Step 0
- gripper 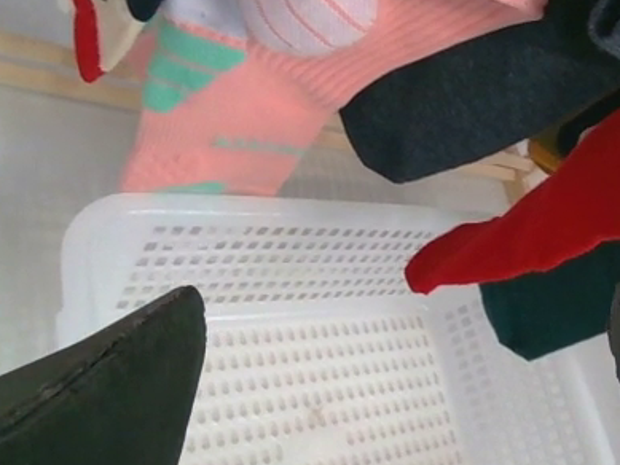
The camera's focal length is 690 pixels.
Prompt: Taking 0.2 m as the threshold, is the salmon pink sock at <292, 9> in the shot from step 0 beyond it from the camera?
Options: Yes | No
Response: Yes

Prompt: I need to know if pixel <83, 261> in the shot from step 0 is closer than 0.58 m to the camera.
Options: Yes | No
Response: Yes

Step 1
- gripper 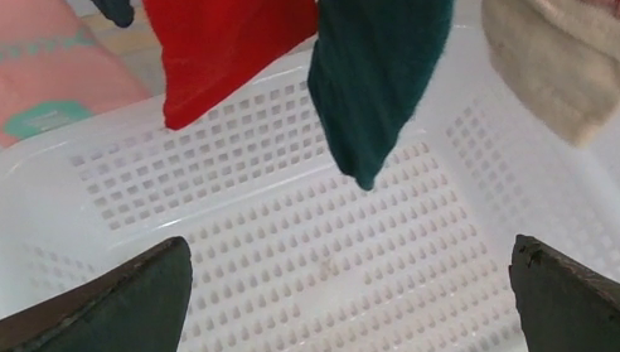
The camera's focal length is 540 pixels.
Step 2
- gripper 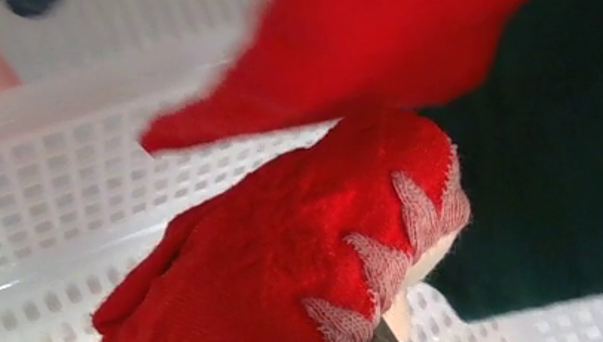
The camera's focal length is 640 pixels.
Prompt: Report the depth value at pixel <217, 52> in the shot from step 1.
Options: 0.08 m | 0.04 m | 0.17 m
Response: 0.17 m

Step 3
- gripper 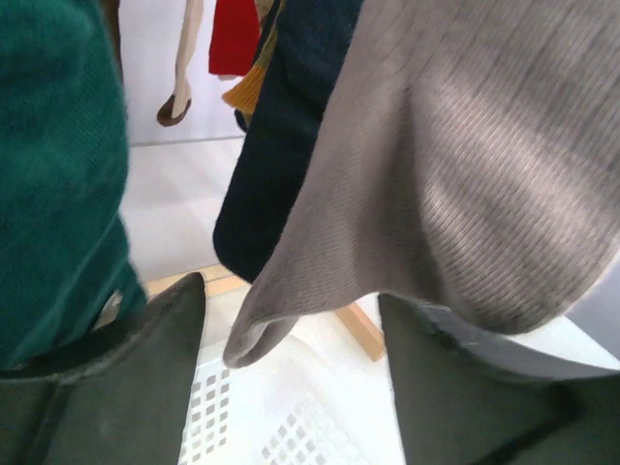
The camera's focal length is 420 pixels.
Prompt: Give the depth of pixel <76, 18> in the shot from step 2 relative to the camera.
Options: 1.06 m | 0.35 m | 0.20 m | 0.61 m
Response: 0.35 m

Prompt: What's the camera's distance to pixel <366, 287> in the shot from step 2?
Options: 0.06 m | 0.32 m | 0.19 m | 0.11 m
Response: 0.11 m

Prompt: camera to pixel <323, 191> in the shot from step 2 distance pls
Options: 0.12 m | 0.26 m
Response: 0.12 m

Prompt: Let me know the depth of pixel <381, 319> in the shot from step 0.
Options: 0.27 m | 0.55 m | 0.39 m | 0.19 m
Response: 0.55 m

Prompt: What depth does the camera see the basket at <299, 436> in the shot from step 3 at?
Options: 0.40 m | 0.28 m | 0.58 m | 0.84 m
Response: 0.28 m

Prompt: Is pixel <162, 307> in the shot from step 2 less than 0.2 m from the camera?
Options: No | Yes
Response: Yes

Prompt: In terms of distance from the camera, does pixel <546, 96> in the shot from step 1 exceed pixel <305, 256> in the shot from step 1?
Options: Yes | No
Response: No

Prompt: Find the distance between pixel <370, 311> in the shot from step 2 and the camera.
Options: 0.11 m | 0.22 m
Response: 0.11 m

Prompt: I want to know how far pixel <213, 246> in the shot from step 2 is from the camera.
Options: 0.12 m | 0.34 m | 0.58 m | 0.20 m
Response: 0.12 m

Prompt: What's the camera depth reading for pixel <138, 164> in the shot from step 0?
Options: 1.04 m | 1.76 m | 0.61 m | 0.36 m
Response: 0.36 m

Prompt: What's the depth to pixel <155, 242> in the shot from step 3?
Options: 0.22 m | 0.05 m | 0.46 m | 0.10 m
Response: 0.46 m

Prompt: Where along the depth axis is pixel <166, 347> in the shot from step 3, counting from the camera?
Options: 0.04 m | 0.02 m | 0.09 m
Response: 0.09 m

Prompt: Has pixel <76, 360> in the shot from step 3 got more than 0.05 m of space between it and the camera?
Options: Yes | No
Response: Yes

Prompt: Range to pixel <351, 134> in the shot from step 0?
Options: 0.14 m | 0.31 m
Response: 0.31 m

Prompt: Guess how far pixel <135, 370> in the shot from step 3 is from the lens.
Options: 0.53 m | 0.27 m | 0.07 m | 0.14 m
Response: 0.07 m

